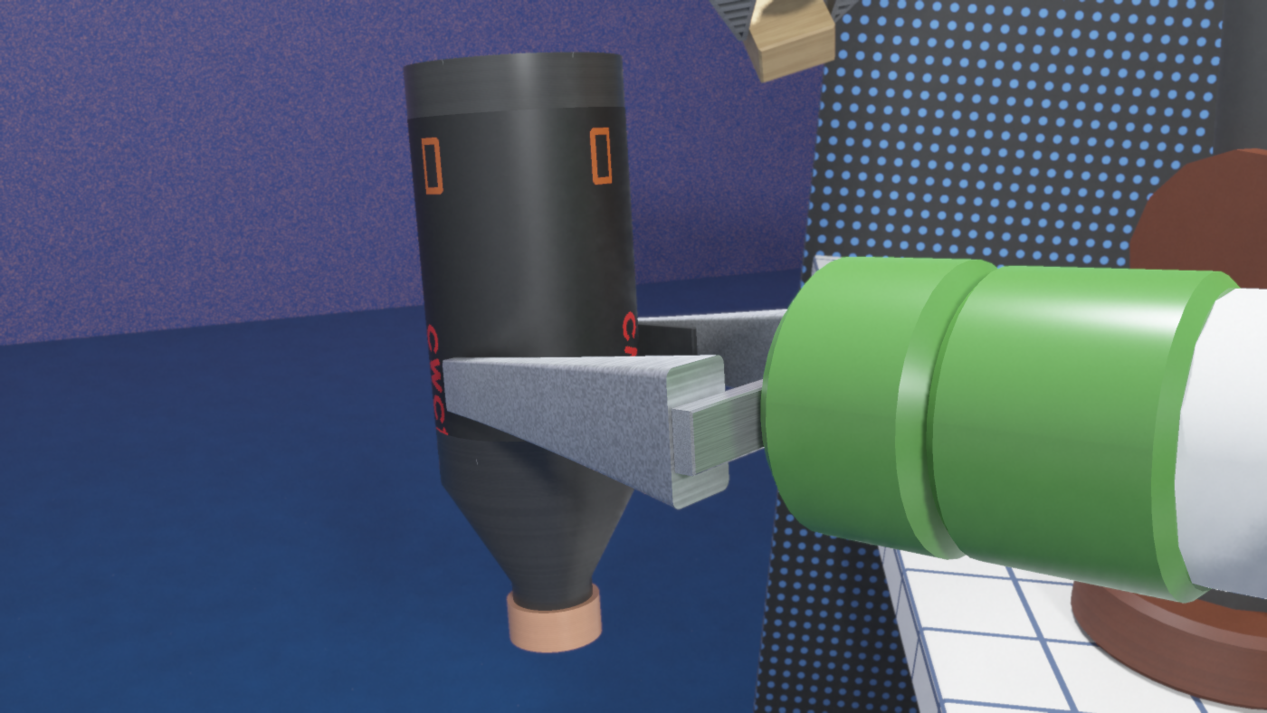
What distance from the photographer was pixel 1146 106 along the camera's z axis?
1.176 metres

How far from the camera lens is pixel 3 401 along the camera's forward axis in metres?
2.456

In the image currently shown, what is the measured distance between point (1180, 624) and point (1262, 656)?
0.108ft

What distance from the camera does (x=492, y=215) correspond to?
322 mm

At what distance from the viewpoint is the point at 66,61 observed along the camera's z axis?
2668mm

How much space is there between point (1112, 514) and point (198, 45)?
2930 millimetres

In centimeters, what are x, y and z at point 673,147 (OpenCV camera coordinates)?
(12.4, -64.7, 357.4)

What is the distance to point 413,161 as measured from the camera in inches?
13.37

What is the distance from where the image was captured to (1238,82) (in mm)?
471

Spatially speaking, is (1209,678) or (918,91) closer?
(1209,678)

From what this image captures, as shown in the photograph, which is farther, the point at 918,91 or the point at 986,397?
the point at 918,91

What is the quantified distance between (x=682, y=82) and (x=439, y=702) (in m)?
2.386

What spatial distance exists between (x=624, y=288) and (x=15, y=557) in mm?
1833

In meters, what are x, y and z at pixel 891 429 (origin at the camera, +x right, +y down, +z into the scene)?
(0.054, 0.015, 0.242)

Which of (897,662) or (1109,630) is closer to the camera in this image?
(1109,630)

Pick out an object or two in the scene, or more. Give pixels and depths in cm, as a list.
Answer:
- block [789,37]: 71.5 cm

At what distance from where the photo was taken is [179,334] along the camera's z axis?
293.6 cm

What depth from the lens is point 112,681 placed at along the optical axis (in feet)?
5.121
